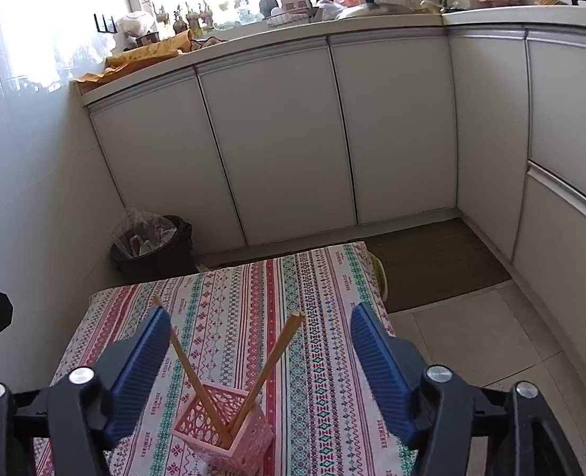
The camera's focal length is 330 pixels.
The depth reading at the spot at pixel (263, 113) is 91.6 centimeters.
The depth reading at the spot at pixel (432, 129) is 96.0 centimeters.
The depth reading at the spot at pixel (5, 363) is 42.0 centimeters.
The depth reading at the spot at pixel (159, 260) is 86.3 centimeters.
